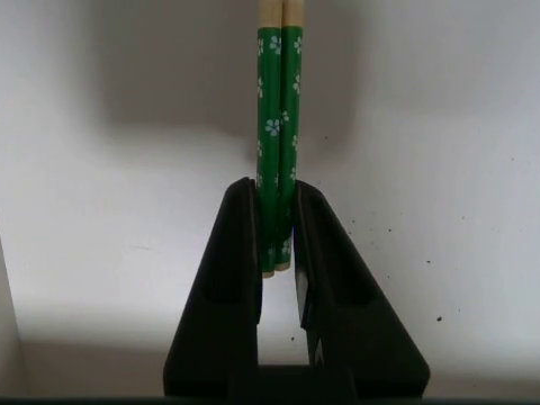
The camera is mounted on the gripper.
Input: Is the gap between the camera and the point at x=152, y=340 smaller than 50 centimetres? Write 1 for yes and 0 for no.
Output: 1
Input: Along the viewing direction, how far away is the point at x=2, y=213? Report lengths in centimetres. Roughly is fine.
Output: Roughly 16 centimetres
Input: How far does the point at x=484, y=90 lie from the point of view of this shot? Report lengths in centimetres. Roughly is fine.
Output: Roughly 14 centimetres
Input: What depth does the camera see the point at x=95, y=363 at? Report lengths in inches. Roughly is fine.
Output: Roughly 8 inches
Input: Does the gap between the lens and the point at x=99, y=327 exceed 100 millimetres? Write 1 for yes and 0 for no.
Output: 1
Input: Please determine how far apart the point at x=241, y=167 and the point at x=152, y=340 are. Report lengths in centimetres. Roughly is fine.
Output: Roughly 12 centimetres
